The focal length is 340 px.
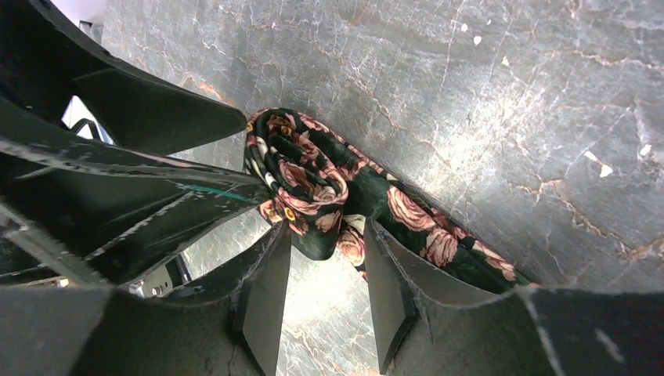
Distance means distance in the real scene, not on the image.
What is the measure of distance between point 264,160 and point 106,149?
2.43 inches

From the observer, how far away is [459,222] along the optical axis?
5.29 inches

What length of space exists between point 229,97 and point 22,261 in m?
0.15

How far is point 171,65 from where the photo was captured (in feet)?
0.96

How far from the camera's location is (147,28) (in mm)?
320

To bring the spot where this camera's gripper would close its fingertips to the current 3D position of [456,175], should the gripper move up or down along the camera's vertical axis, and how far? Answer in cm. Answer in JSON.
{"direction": "up", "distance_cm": 2.2}

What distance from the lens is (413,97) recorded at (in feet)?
0.47

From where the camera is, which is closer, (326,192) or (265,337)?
(265,337)

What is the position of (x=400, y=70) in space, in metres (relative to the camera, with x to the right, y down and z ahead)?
(0.030, -0.051, 0.145)

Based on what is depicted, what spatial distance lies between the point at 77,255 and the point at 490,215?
157mm

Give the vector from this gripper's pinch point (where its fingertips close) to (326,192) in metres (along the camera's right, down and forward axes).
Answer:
(0.000, -0.015, 0.001)

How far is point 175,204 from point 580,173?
153 mm

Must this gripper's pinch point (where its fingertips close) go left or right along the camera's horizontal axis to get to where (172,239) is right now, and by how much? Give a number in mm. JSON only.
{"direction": "left", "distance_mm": 73}

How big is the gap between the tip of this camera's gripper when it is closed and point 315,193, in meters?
0.02

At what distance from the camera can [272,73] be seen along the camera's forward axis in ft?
0.66

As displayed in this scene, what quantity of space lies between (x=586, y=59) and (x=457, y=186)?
0.06 metres

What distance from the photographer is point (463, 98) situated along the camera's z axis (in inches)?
5.04

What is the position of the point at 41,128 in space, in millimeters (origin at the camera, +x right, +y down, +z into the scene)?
(-96, -20, 111)

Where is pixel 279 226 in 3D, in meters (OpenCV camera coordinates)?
(-0.020, 0.015, 0.133)

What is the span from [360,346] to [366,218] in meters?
0.07

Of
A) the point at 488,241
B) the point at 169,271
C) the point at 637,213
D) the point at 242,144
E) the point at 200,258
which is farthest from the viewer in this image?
the point at 169,271

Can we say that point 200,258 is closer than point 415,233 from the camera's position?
No

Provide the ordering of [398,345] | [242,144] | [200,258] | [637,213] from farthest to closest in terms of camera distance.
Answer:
1. [200,258]
2. [242,144]
3. [637,213]
4. [398,345]

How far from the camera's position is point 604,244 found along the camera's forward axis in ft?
0.34

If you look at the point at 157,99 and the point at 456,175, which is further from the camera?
the point at 157,99

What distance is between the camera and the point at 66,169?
0.12m

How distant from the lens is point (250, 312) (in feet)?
0.23
